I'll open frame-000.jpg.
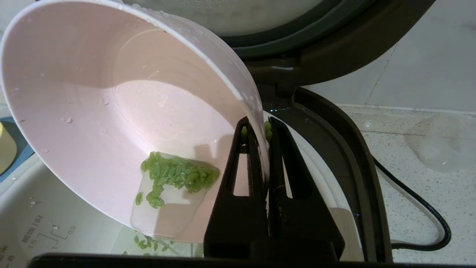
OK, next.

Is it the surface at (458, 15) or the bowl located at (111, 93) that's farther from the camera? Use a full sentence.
In this photo, of the surface at (458, 15) and the bowl located at (111, 93), the more distant one is the surface at (458, 15).
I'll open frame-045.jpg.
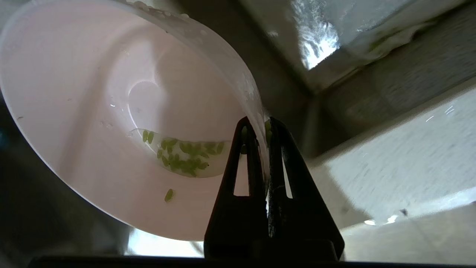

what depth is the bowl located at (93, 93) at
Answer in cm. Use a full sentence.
The bowl located at (93, 93) sits 17 cm from the camera.
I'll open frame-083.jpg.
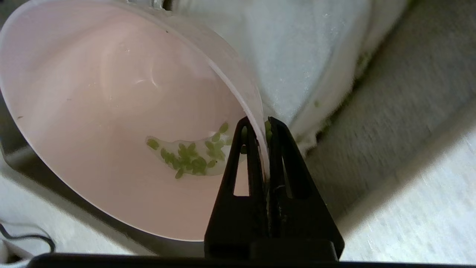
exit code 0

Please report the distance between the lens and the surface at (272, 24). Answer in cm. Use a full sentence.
The surface at (272, 24) is at a depth of 32 cm.
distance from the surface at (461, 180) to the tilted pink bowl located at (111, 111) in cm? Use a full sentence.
A string stretched from the surface at (461, 180) to the tilted pink bowl located at (111, 111) would measure 24 cm.
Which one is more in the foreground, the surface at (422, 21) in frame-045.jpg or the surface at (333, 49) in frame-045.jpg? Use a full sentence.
Between the surface at (422, 21) in frame-045.jpg and the surface at (333, 49) in frame-045.jpg, the lens is nearest to the surface at (422, 21) in frame-045.jpg.
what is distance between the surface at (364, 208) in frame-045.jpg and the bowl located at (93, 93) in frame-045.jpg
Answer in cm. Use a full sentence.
Between the surface at (364, 208) in frame-045.jpg and the bowl located at (93, 93) in frame-045.jpg, the distance is 32 cm.
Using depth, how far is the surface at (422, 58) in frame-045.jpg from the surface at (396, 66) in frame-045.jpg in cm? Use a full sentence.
As the crow flies, the surface at (422, 58) in frame-045.jpg to the surface at (396, 66) in frame-045.jpg is 3 cm.
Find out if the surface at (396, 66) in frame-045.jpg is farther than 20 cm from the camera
yes
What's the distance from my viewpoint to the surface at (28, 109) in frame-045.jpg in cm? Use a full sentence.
Measured from the camera, the surface at (28, 109) in frame-045.jpg is 15 cm away.
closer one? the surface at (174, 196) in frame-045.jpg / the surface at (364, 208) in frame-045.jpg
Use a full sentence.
In the depth comparison of the surface at (174, 196) in frame-045.jpg and the surface at (364, 208) in frame-045.jpg, the closer one is the surface at (174, 196) in frame-045.jpg.
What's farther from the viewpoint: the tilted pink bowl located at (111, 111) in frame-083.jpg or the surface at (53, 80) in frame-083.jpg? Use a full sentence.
From the camera's viewpoint, the farther of the tilted pink bowl located at (111, 111) in frame-083.jpg and the surface at (53, 80) in frame-083.jpg is the tilted pink bowl located at (111, 111) in frame-083.jpg.
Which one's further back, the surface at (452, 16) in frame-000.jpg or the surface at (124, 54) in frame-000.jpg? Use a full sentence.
Of the surface at (452, 16) in frame-000.jpg and the surface at (124, 54) in frame-000.jpg, the one farther from the camera is the surface at (452, 16) in frame-000.jpg.
